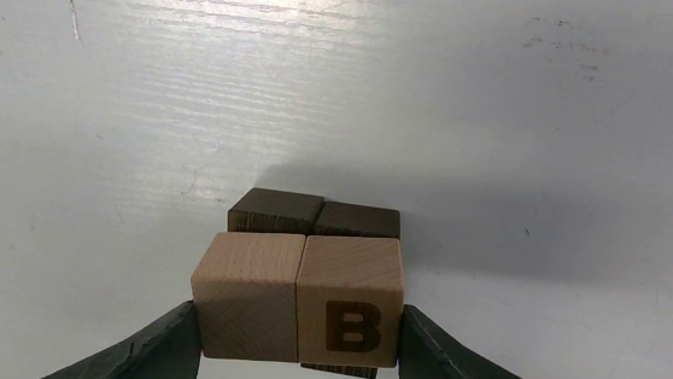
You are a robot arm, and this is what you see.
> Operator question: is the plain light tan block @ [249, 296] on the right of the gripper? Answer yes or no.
no
